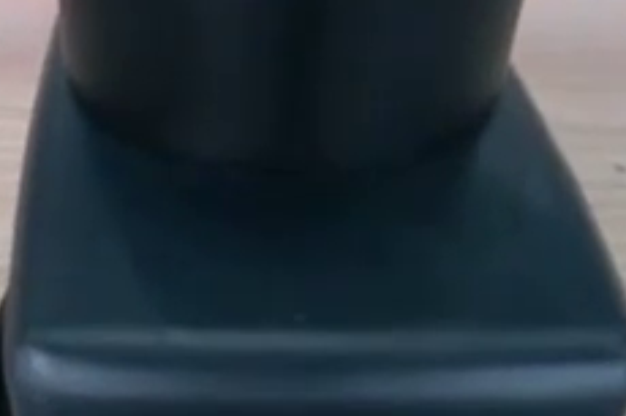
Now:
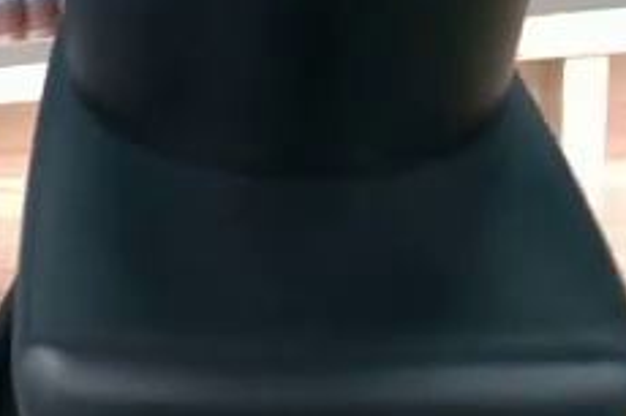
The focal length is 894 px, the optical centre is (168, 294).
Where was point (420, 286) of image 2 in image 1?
on the gripper
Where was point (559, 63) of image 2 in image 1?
out of view
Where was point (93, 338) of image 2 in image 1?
on the gripper
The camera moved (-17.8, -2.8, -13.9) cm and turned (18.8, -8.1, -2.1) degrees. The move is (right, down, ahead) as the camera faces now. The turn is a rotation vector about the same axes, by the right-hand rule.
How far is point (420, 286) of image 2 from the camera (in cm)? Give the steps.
In image 1: it moves with the camera, so can't triangulate
Depth ≈ 5.6 cm
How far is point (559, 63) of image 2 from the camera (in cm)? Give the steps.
In image 1: out of view, so can't triangulate
Depth ≈ 39.1 cm
